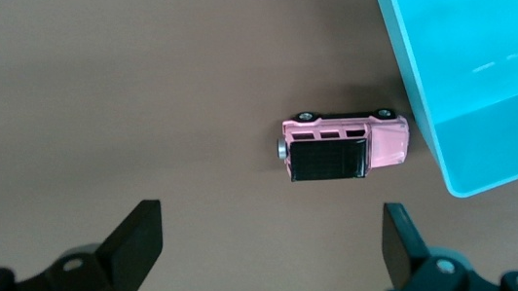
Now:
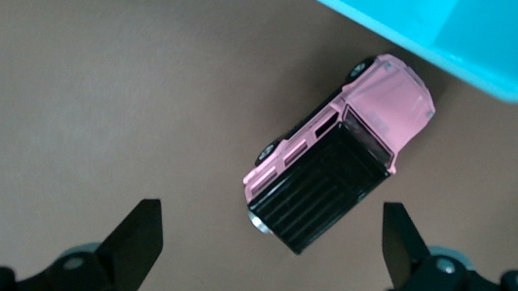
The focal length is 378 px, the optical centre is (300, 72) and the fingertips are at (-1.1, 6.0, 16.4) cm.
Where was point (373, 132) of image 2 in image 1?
[370, 151]
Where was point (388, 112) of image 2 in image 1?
[384, 147]
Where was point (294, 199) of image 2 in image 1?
[315, 156]
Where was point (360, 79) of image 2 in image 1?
[384, 122]
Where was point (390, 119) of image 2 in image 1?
[383, 151]
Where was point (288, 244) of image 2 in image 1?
[292, 172]
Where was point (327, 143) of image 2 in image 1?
[351, 144]
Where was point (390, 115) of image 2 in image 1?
[384, 149]
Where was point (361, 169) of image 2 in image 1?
[355, 166]
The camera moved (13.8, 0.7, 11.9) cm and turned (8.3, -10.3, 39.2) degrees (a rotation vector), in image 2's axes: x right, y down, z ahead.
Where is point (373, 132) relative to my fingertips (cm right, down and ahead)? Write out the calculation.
Same point in image 1: (370, 151)
Lens distortion: small
With the camera's turn undone = (370, 151) rotated by (-8.3, 10.3, -39.2) degrees = (499, 120)
Shift in x = 499 - 373 = 126 px
Pixels from centre = 499 - 300 = 199 px
Depth = (focal length * move right - pixels from centre * move ahead) / shift = (378 * 13.8 - 199 * 11.9) / 126 = (5216.4 - 2368.1) / 126 = 2848.3 / 126 = 22.6 cm
Right of the camera = (x - centre x) * depth / focal length = (373 - 300) * 22.6 / 378 = 4.4 cm
Down from the camera = (y - centre y) * depth / focal length = (132 - 72) * 22.6 / 378 = 3.6 cm
From the fingertips = (right, down, depth) - fingertips = (4.4, 3.6, 22.6) - (-1.1, 6.0, 16.4) = (5.5, -2.4, 6.2) cm
Between the fingers? no
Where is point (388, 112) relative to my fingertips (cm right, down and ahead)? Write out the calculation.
Same point in image 1: (384, 147)
Lens distortion: small
With the camera's turn undone = (384, 147) rotated by (-8.3, 10.3, -39.2) degrees = (509, 107)
Shift in x = 509 - 388 = 121 px
Pixels from centre = 509 - 300 = 209 px
Depth = (focal length * move right - pixels from centre * move ahead) / shift = (378 * 13.8 - 209 * 11.9) / 121 = (5216.4 - 2487.1) / 121 = 2729.3 / 121 = 22.6 cm
Right of the camera = (x - centre x) * depth / focal length = (388 - 300) * 22.6 / 378 = 5.3 cm
Down from the camera = (y - centre y) * depth / focal length = (112 - 72) * 22.6 / 378 = 2.4 cm
From the fingertips = (right, down, depth) - fingertips = (5.3, 2.4, 22.6) - (-1.1, 6.0, 16.4) = (6.4, -3.6, 6.2) cm
Between the fingers? no
